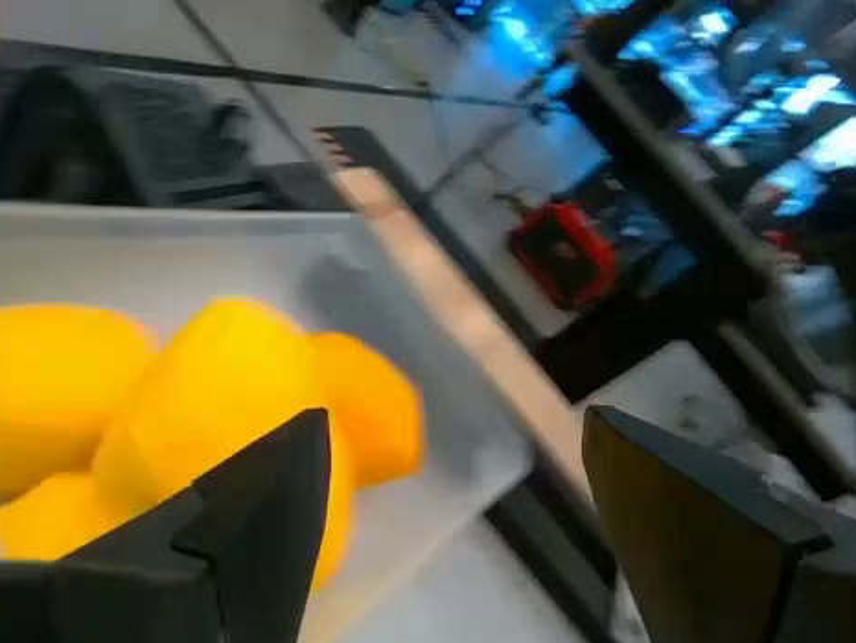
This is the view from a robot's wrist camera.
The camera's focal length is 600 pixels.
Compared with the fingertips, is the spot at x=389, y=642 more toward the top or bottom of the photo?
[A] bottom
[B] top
[A]
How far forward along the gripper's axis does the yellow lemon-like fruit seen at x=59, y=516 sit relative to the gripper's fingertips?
13 millimeters
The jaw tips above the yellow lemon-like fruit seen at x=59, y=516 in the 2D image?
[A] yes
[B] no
[A]
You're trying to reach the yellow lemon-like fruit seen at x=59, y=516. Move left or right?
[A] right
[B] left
[B]
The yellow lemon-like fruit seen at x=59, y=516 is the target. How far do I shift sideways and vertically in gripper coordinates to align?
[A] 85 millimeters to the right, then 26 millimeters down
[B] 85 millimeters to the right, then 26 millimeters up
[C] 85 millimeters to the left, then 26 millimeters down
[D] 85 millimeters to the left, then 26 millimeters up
[C]
